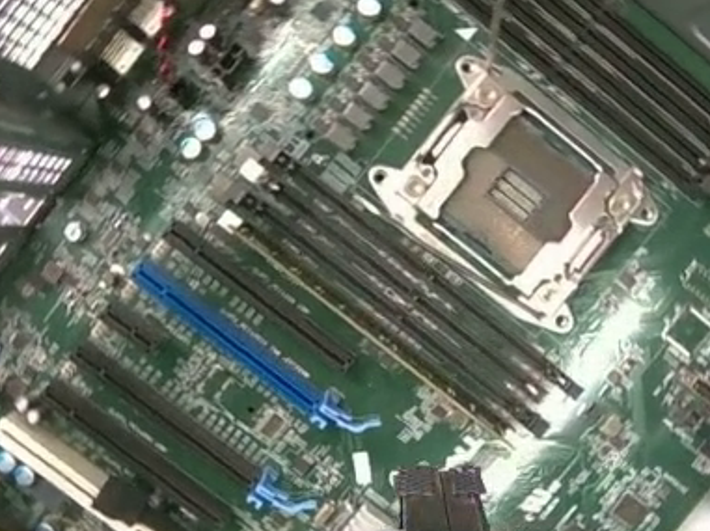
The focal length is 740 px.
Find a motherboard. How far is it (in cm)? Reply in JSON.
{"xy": [407, 211], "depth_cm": 29.6}
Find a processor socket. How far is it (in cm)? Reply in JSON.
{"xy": [511, 190], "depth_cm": 29.7}
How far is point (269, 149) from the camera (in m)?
0.275
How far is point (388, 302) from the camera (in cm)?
29.5
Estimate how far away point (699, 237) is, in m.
0.303
